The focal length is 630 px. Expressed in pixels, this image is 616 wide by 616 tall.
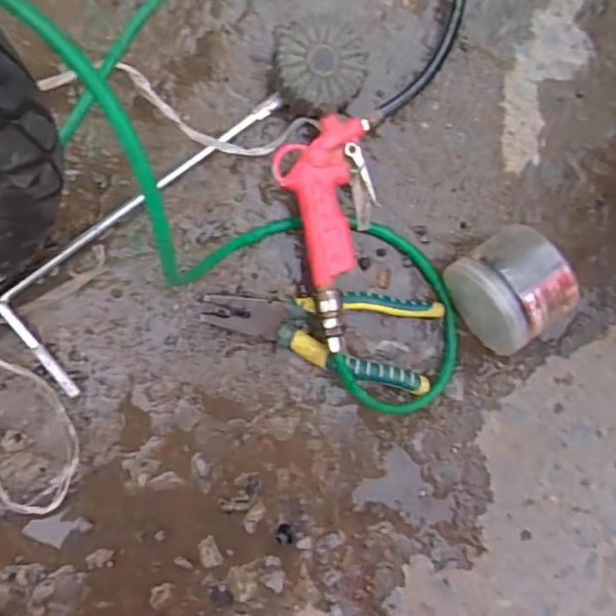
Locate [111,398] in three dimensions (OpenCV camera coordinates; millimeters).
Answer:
(-156, 72, 500)

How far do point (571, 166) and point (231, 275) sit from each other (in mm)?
316

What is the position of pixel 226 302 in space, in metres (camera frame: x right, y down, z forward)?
(-0.065, -0.004, 0.501)

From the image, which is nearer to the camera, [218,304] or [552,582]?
[218,304]

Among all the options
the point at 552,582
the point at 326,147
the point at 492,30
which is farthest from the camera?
the point at 552,582

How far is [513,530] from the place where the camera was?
0.582m

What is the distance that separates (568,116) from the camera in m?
0.557

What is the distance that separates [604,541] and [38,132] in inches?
24.17

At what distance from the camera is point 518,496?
581mm

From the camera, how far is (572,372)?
58.1 cm

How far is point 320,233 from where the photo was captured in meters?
0.485

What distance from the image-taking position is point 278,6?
1.663ft

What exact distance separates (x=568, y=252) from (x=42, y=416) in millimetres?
474

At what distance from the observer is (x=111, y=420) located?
0.503 metres

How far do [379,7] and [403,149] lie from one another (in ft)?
0.388

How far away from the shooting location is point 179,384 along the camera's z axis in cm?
50.9

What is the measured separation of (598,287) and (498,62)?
8.73 inches

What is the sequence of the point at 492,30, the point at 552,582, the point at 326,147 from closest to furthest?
the point at 326,147 → the point at 492,30 → the point at 552,582

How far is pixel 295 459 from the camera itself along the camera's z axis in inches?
21.01

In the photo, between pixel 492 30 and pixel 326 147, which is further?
pixel 492 30

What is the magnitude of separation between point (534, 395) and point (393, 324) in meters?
0.155

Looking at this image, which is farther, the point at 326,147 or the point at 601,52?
the point at 601,52

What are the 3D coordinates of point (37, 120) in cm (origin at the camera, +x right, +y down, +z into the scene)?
(-11.9, -8.3, 27.8)
